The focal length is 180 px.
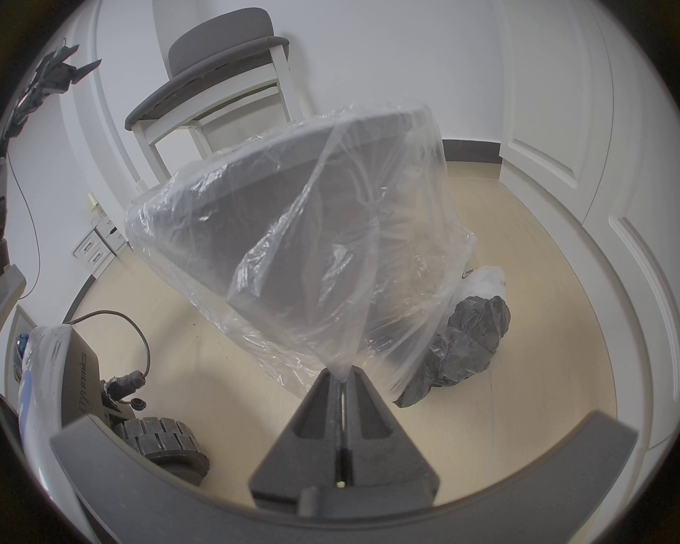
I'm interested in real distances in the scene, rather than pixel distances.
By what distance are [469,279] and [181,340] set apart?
519 mm

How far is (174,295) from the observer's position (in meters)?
0.413

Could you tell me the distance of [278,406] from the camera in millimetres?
200

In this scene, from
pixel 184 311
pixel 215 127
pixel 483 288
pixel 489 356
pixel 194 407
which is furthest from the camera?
pixel 215 127

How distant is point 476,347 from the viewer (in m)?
0.138

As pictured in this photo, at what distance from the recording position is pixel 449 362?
14.4cm

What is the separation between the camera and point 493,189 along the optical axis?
440 millimetres

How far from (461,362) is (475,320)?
0.134 ft

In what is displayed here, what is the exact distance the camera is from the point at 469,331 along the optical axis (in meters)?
0.143

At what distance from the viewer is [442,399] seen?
0.557 feet

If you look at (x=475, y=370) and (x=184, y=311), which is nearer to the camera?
(x=475, y=370)

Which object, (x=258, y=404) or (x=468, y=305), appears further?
(x=258, y=404)

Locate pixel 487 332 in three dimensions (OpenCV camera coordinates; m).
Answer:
(0.138, 0.056, 0.138)

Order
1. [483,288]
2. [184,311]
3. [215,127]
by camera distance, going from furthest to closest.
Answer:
[215,127] > [184,311] > [483,288]

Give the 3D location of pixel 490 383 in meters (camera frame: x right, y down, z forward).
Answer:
(0.183, 0.134, 0.162)

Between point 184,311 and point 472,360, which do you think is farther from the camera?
point 184,311

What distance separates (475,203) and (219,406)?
69.4 cm

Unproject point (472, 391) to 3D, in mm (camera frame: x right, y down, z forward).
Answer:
(157, 140, 164)

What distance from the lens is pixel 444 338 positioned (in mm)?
156

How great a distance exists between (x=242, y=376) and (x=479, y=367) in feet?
1.001

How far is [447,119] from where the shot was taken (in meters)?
0.516

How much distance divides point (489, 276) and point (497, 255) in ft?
0.553

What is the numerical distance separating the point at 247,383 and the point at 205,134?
32.25 inches
